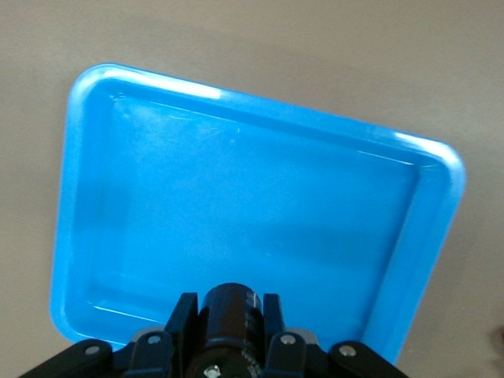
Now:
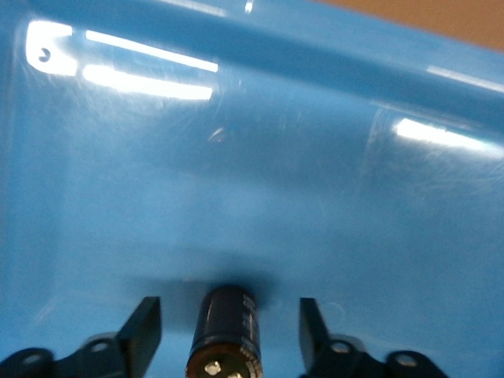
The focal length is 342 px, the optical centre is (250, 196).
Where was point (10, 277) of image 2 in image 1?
[103, 225]
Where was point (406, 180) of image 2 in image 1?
[309, 172]
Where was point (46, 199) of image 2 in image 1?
[123, 184]
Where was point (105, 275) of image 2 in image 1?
[152, 224]
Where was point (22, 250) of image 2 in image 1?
[110, 211]
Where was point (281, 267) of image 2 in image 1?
[245, 220]
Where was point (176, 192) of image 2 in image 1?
[189, 180]
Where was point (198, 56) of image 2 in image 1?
[200, 112]
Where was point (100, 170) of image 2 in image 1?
[151, 168]
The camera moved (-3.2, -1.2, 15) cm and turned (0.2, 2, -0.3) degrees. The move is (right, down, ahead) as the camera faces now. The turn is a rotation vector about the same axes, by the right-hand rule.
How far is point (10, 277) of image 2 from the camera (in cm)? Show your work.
In image 1: (103, 225)
Lens distortion: small
Without the rotation = (103, 225) rotated by (-0.2, -2, 0.3) degrees = (88, 226)
Disparity in x = 88 - 10 = 78 px
Pixels from centre = 88 - 250 = -162 px
Depth = (focal length × move right - pixels from centre × move ahead) / disparity = (342 × (-3.2) - (-162) × 15) / 78 = (-1094.4 - (-2430)) / 78 = 1335.6 / 78 = 17.1 cm
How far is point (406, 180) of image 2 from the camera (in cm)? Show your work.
In image 1: (309, 172)
Lens distortion: small
Without the rotation = (309, 172) rotated by (-0.2, -2, 0.3) degrees = (297, 174)
Disparity in x = 297 - 406 = -109 px
Pixels from centre = 297 - 250 = 47 px
Depth = (focal length × move right - pixels from centre × move ahead) / disparity = (342 × (-3.2) - 47 × 15) / (-109) = (-1094.4 - 705) / (-109) = -1799.4 / (-109) = 16.5 cm
